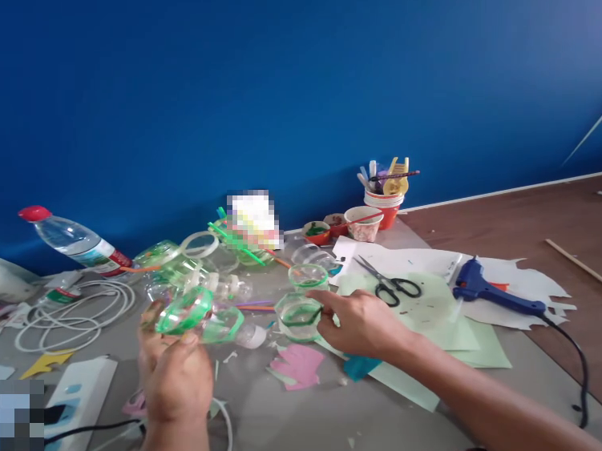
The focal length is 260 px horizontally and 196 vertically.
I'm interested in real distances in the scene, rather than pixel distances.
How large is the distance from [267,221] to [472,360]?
40.7cm

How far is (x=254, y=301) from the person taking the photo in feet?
1.362

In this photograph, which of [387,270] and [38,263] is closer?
[387,270]

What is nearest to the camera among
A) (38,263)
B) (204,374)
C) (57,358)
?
(204,374)

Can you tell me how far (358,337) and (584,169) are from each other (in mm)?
804

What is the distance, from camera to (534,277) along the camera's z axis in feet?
1.287

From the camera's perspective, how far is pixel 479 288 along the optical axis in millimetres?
364

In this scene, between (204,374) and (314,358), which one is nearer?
(204,374)

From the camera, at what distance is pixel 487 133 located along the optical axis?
592 millimetres

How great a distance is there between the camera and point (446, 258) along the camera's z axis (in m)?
0.449

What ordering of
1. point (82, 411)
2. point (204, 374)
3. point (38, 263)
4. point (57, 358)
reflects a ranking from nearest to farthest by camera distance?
point (204, 374), point (82, 411), point (57, 358), point (38, 263)

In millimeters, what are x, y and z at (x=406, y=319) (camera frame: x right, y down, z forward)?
(155, 184, 354)

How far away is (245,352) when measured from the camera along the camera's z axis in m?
0.342

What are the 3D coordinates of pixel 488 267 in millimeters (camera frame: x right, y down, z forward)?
(316, 96, 420)

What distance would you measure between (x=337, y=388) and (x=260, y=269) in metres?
0.287

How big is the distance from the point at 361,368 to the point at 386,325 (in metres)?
0.123

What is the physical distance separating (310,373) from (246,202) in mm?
378

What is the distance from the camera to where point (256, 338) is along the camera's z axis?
0.882 ft

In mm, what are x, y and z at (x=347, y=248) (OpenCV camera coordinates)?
(91, 62, 503)

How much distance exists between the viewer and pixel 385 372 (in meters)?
0.293

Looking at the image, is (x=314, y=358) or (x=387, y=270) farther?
(x=387, y=270)

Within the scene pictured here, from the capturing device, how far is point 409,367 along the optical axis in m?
0.223

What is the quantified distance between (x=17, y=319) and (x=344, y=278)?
2.066ft
